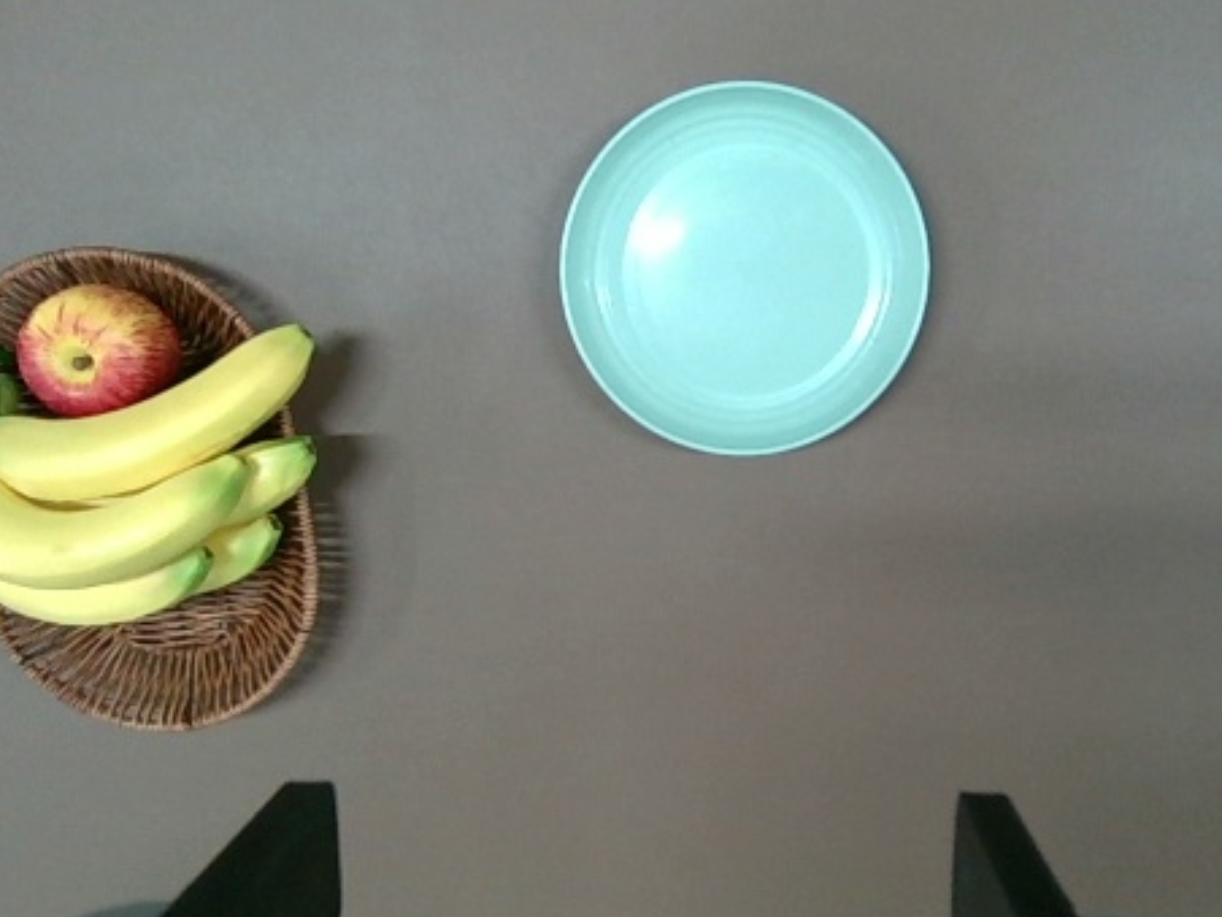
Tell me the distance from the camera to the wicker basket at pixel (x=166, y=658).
~62.6 cm

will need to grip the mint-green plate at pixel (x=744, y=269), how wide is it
~20.1 cm

